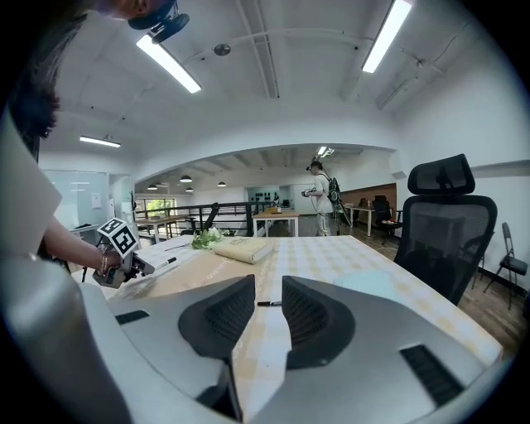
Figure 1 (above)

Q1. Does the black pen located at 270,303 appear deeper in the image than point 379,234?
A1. No.

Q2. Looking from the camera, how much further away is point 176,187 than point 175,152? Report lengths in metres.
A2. 1.78

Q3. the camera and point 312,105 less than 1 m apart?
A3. No.

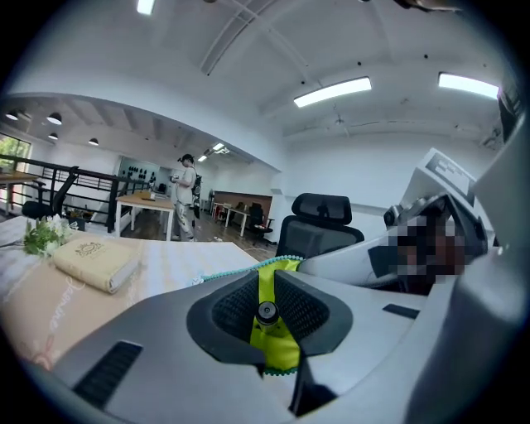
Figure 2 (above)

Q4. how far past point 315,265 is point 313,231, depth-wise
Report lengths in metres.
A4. 0.64

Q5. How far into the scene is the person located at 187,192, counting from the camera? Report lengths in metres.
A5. 1.93

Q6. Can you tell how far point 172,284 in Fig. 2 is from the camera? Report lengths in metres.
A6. 0.25

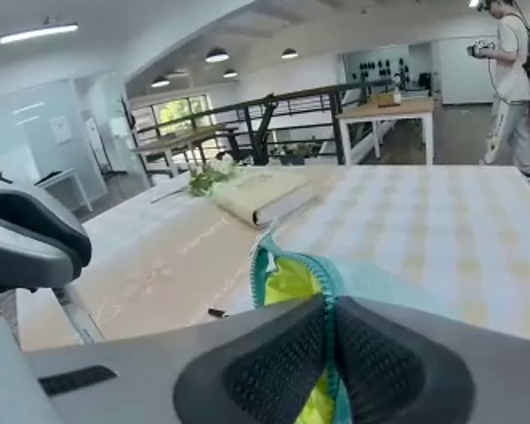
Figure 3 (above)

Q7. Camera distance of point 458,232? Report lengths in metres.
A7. 0.28

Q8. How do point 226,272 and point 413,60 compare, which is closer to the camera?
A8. point 226,272

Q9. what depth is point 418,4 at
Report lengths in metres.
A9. 2.88

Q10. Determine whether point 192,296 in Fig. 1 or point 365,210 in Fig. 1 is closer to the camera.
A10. point 192,296 in Fig. 1

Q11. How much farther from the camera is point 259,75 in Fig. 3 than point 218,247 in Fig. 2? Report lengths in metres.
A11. 4.00

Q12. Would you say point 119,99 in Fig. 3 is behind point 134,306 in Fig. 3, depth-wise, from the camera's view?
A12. Yes.

